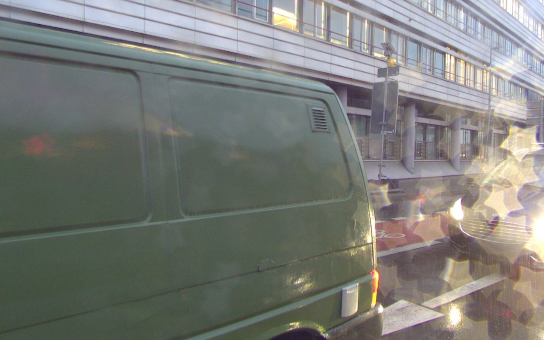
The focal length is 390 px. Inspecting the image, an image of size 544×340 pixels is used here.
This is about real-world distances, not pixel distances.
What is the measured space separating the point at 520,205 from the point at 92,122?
5148 mm

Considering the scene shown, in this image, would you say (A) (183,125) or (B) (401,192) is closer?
(A) (183,125)

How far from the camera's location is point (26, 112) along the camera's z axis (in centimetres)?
122

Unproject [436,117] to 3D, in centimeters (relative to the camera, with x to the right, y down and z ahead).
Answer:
(1046, -322, 2392)

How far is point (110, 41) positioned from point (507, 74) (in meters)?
33.6

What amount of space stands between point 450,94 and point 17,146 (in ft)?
80.3

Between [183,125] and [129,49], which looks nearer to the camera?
[183,125]

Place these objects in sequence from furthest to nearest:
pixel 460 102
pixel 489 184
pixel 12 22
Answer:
pixel 460 102 > pixel 489 184 > pixel 12 22

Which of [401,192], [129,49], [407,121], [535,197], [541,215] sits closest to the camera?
[129,49]

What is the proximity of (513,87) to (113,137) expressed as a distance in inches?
1402

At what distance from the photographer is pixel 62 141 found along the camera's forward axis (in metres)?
1.14

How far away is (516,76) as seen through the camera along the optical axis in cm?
2981

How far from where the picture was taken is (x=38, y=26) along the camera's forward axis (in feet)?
4.21

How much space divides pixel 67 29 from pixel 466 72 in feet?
88.5

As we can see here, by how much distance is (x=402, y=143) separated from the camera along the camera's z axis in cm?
2141

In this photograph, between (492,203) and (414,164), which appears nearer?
(492,203)

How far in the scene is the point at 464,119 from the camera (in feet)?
87.9

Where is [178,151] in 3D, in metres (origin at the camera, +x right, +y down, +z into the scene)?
(-0.31, -0.06, 1.32)

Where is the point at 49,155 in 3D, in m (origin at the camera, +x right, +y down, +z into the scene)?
(-0.61, -0.04, 1.11)

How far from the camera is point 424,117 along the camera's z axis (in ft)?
73.9

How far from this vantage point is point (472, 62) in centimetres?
2478

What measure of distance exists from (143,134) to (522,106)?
37.0 m

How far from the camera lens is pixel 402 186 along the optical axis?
674 inches
